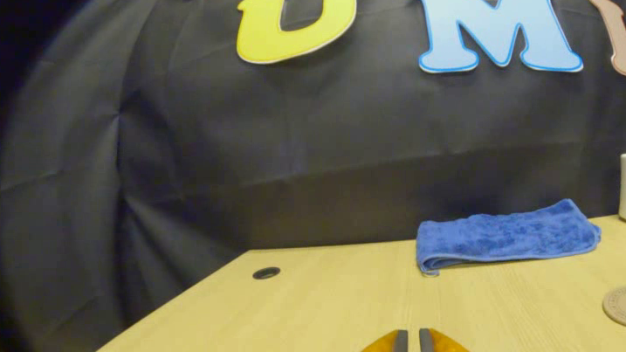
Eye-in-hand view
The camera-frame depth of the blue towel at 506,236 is 40 cm.
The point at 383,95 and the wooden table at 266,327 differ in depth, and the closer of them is the wooden table at 266,327.
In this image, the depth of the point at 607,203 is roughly 38 cm.
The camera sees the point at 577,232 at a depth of 32 cm.
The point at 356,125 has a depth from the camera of 58 cm.
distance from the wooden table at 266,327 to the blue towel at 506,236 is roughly 44 cm
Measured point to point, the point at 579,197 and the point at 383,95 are 52 cm apart.
